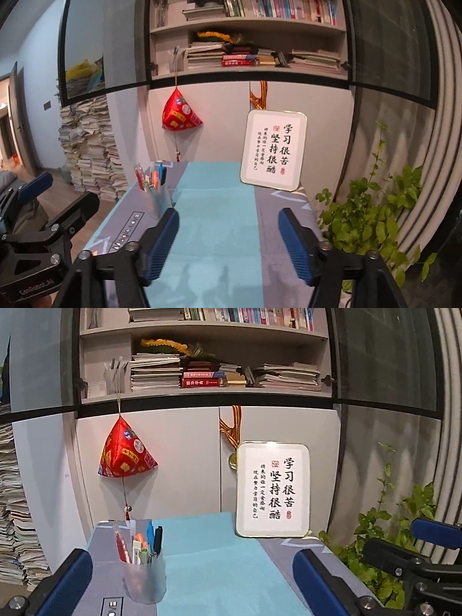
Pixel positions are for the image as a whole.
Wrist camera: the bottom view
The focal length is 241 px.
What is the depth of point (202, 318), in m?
0.83
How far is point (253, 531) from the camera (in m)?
0.58
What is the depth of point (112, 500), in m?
0.88
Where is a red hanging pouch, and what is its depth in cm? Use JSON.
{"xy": [127, 453], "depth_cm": 70.2}
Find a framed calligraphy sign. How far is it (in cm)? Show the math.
Pixel: (272, 489)
Edges: (272, 537), (274, 441)
Apparent size = √((274 - 272)² + (537 - 441)²) = 96 px
Physical size ≈ 24.4 cm
Distance = focal length × physical size / apparent size = 241 × 24.4 / 96 = 61.3 cm
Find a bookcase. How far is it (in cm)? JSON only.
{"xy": [202, 312], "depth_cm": 82.2}
